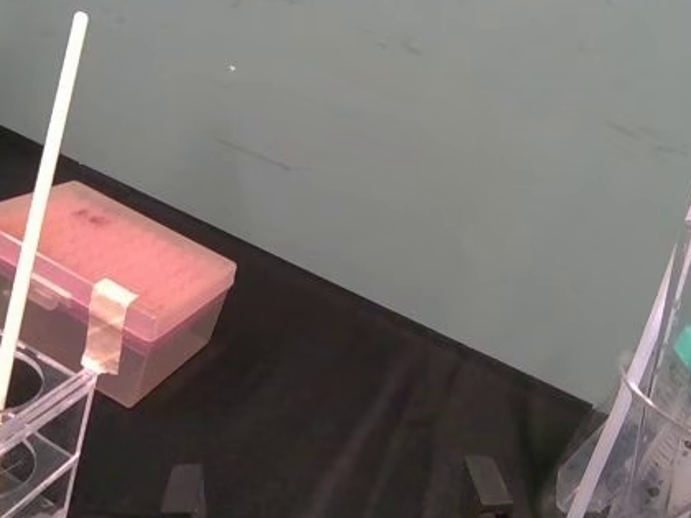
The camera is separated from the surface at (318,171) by 769 millimetres.
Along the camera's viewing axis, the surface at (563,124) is 684 millimetres out.
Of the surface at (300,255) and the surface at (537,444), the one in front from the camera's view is the surface at (537,444).
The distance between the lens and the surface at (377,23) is 695 millimetres.
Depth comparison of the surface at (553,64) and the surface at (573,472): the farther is the surface at (553,64).
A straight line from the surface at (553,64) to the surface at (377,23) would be 186 millimetres long.
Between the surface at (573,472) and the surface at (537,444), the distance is 61 millimetres.
